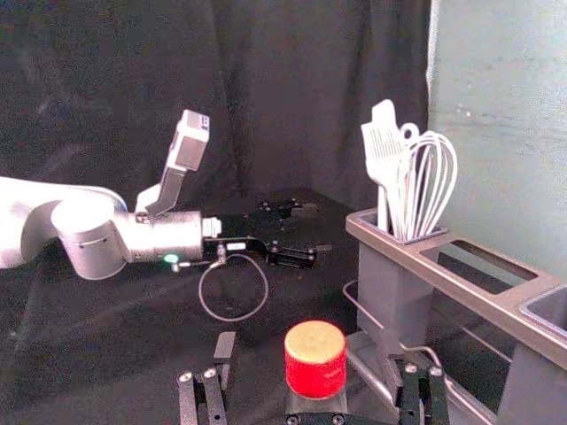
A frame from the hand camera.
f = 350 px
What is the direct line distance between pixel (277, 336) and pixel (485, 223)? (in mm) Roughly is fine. 644 mm
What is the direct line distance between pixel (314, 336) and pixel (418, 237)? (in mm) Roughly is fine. 148 mm
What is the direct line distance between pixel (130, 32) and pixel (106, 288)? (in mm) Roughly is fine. 481 mm
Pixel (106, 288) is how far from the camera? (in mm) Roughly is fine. 520 mm
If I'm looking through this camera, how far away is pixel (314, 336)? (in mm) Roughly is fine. 168 mm
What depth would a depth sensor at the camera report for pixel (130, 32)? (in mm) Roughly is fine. 661 mm
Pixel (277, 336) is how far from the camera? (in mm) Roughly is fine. 409 mm
